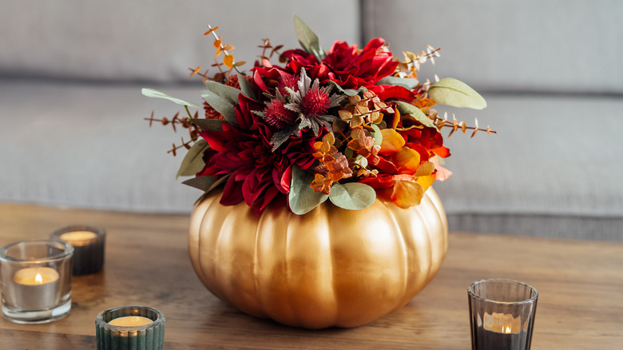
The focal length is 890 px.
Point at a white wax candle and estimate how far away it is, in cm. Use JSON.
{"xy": [35, 288], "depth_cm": 74.9}
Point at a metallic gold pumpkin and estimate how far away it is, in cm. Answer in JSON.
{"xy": [318, 257], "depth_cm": 69.8}
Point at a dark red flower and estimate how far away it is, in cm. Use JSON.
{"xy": [254, 158], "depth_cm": 72.9}
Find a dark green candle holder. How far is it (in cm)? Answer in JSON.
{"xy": [84, 247], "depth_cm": 85.6}
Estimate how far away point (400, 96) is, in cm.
73.7
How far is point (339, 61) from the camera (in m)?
0.748
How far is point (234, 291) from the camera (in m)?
0.734
